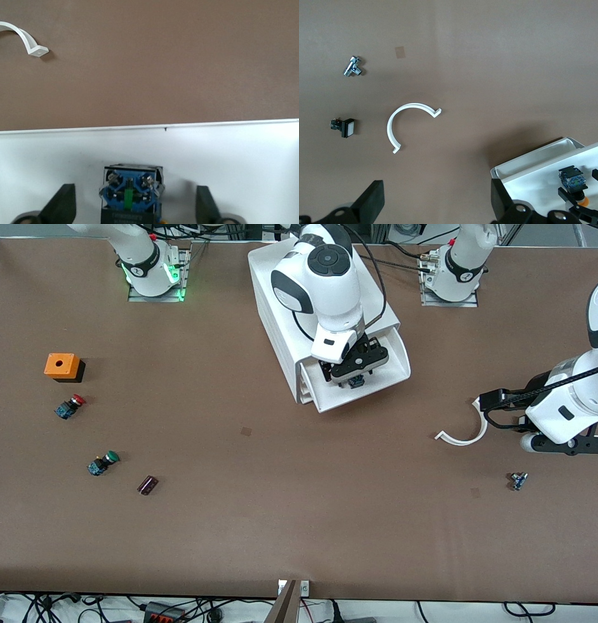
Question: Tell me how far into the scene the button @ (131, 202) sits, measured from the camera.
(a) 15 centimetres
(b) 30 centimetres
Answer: (a) 15 centimetres

